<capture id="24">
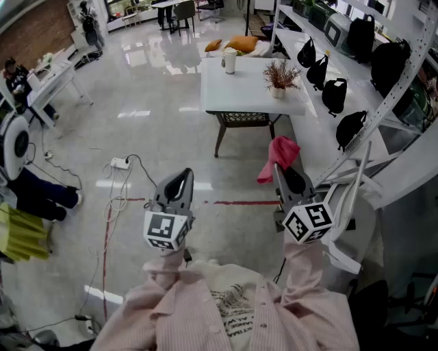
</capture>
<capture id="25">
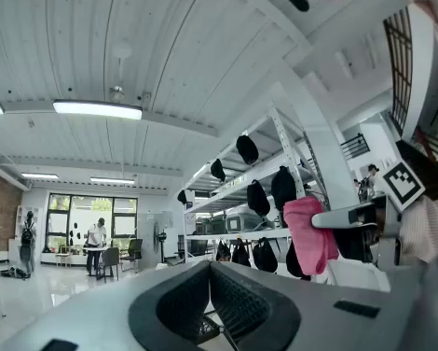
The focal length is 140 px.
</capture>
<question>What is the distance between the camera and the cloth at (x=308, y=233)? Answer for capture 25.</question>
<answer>approximately 0.22 metres</answer>
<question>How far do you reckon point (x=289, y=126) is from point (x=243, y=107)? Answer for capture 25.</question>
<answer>approximately 1.15 metres</answer>
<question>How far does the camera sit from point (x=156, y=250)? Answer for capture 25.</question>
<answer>approximately 2.49 metres</answer>
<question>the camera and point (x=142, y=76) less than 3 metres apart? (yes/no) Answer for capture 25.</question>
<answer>yes</answer>
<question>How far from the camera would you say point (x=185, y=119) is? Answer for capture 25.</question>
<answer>approximately 2.33 metres</answer>
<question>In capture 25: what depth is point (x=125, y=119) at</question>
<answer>approximately 2.02 metres</answer>
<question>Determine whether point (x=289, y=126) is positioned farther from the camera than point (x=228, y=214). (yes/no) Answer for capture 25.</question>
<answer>no</answer>
